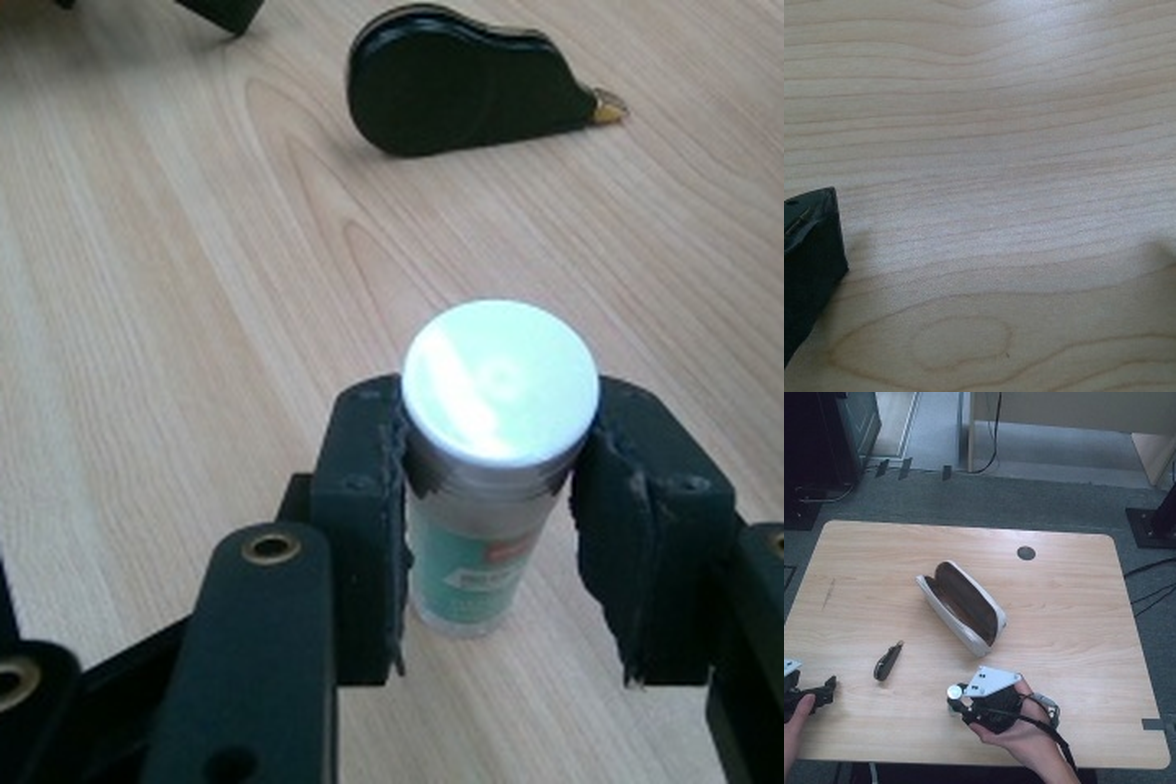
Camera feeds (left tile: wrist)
Operator: The spot at pixel (224, 229) vs the white round cap at (498, 381): how much deeper into the scene is the first? A rough figure will do.
Robot: 15 cm.
Operator: Which is closer to the camera if you compare the spot at pixel (374, 743) and the spot at pixel (576, 252)?
Robot: The spot at pixel (374, 743).
Operator: Which is the more faraway one, the spot at pixel (671, 89) or the spot at pixel (694, 302)?
Robot: The spot at pixel (671, 89).
Operator: Depth estimate for the spot at pixel (514, 93), please. A rough figure will do.
Robot: 23 cm.
Operator: From where this photo was taken, how far away is the spot at pixel (554, 612)? A rough figure will do.
Robot: 17 cm.
Operator: How far is the white round cap at (498, 381) away from the spot at pixel (374, 743)? A rough figure will do.
Robot: 10 cm.
Operator: What's the length of the vector from the spot at pixel (224, 229) to the spot at pixel (694, 302)? A rough figure will do.
Robot: 15 cm.
